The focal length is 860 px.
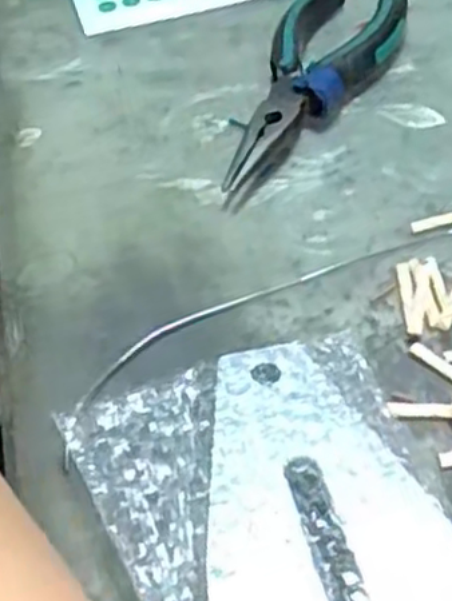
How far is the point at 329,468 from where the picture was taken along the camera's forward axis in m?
0.244

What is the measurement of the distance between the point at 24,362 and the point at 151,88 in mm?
156

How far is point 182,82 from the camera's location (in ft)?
1.310

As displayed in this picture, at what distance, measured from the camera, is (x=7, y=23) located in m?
0.433

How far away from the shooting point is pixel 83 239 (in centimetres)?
33.5

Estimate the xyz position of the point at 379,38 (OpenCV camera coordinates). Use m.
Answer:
(0.071, -0.122, 0.394)

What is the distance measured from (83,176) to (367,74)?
13.7 cm

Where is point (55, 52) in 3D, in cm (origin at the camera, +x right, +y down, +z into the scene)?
(-8.3, -12.1, 41.7)

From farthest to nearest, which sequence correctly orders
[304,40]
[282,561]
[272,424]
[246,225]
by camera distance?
[304,40] > [246,225] > [272,424] > [282,561]

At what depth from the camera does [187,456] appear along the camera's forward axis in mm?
253

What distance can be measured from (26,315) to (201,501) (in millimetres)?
111

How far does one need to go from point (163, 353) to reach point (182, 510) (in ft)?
0.223

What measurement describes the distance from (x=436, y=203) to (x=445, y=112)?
2.53 inches

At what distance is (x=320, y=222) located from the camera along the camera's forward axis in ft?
1.099

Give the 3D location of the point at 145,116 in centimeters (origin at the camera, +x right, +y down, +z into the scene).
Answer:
(-3.6, -8.2, 38.4)

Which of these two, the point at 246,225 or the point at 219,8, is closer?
the point at 246,225

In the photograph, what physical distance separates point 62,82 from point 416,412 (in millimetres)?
234

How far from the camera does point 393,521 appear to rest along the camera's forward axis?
0.228m

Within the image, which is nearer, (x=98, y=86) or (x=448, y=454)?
(x=448, y=454)

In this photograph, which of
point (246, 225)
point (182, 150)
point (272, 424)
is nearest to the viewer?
point (272, 424)

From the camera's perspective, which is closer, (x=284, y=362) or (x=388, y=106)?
(x=284, y=362)

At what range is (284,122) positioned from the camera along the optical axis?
0.358m

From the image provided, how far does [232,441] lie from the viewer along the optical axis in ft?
0.825
